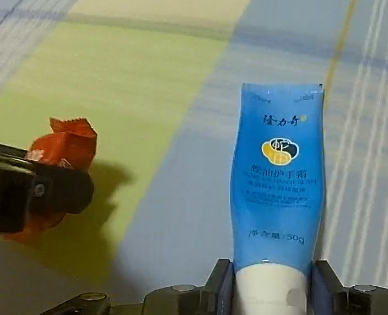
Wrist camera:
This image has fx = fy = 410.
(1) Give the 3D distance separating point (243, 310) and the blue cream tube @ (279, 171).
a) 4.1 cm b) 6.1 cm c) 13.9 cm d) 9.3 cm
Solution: b) 6.1 cm
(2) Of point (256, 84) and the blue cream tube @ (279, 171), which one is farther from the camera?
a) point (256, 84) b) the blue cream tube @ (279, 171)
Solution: a) point (256, 84)
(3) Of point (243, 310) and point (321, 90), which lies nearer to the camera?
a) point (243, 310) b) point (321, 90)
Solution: a) point (243, 310)
